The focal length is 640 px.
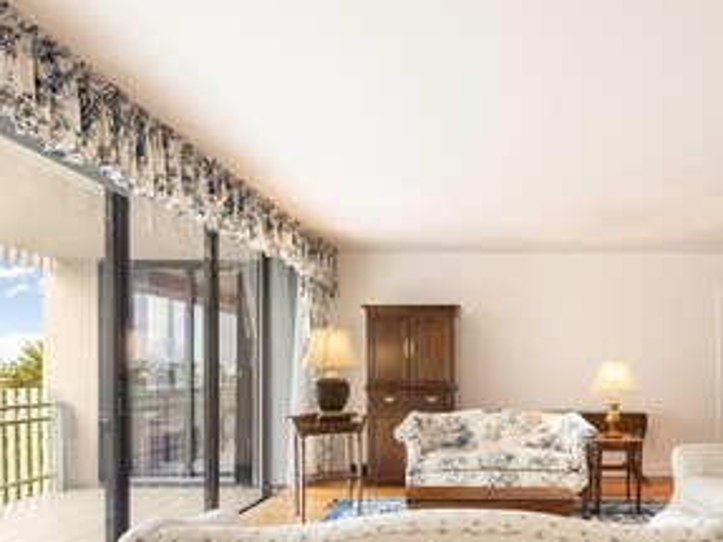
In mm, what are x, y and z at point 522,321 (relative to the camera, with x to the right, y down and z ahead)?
(1800, 560, 6747)

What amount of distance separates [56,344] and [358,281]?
2.83 meters

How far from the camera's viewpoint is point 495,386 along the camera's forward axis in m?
6.71

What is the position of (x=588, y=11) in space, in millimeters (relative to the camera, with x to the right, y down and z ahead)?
(842, -923, 2341)

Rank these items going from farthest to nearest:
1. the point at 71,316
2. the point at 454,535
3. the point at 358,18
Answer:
the point at 71,316, the point at 358,18, the point at 454,535

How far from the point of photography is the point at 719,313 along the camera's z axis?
6.27 m

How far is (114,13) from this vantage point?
2.78m

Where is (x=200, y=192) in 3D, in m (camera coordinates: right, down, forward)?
(-0.90, -0.43, 4.30)

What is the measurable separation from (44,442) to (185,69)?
13.1 ft

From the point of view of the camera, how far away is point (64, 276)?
17.7ft

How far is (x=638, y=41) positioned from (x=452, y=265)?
4578 millimetres

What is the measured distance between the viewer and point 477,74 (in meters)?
2.91

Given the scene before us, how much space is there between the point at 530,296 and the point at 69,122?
4814mm

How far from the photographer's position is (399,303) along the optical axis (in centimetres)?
700

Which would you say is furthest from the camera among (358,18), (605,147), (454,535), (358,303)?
(358,303)

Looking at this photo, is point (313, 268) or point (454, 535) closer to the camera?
point (454, 535)

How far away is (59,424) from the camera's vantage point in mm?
5951

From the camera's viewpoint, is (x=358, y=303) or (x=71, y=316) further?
(x=358, y=303)

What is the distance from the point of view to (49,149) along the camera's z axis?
330 centimetres

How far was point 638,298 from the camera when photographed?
650 cm

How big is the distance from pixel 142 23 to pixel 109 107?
2.38 ft

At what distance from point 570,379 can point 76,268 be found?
4592mm

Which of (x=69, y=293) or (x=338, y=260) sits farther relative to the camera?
(x=338, y=260)
